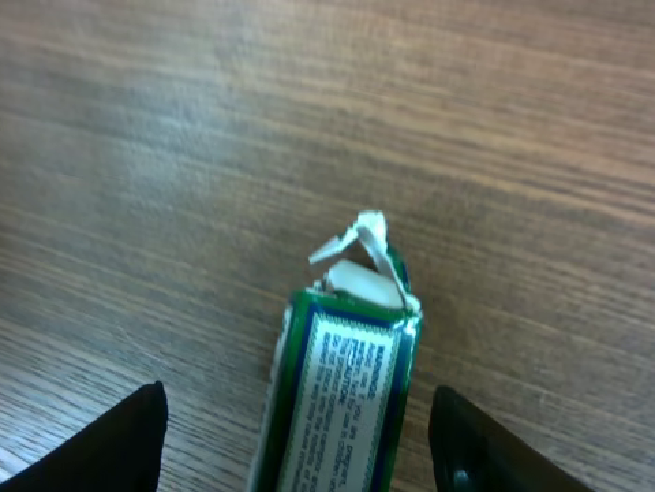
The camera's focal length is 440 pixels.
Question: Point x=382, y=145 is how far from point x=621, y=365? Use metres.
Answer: 0.081 metres.

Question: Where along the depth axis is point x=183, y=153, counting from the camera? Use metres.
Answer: 0.135 metres.

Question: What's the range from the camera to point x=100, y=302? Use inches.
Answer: 5.1 inches.

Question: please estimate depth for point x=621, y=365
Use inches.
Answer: 4.3 inches.

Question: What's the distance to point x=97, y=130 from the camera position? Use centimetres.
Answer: 14.1 centimetres.

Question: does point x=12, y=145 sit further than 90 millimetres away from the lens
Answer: Yes.

